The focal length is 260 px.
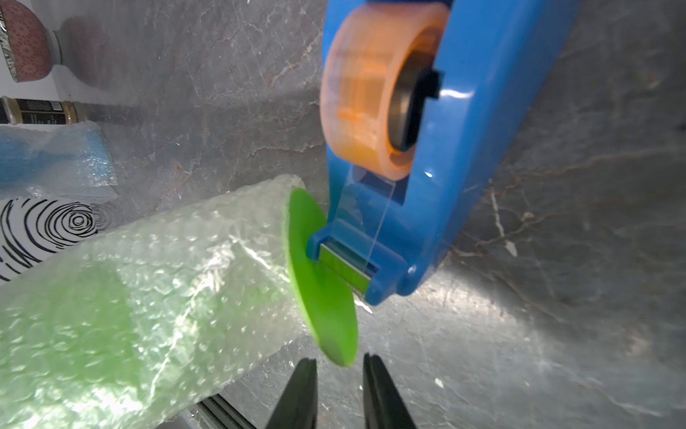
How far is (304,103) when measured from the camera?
150mm

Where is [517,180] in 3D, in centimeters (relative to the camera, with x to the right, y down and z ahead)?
(6.5, -1.2, 9.9)

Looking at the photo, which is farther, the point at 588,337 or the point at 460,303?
the point at 460,303

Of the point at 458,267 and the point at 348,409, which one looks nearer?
the point at 458,267

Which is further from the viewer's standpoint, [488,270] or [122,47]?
[122,47]

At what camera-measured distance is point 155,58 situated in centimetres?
24.4

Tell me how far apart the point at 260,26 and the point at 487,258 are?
0.172 meters

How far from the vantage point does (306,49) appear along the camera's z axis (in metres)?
0.142

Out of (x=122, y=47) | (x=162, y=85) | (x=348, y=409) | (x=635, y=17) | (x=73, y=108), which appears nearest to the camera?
(x=635, y=17)

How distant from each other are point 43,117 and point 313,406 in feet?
2.096

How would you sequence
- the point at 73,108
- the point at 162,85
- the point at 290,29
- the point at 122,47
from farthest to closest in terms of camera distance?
the point at 73,108, the point at 122,47, the point at 162,85, the point at 290,29

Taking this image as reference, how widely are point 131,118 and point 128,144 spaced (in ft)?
0.133

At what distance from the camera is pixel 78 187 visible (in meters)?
0.370

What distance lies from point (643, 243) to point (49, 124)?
2.356 feet

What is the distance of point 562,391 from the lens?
10.4 centimetres

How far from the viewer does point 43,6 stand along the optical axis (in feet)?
1.439

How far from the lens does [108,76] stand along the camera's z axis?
0.328m

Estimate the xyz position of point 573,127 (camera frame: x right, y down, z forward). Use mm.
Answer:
(75, -27, 87)

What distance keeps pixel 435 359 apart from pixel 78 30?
568mm

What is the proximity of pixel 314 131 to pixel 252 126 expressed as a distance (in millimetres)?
58

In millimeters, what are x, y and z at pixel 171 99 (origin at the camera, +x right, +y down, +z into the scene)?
(-159, -100, 242)

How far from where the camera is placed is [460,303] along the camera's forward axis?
12.1 cm

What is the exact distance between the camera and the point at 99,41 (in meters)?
0.320
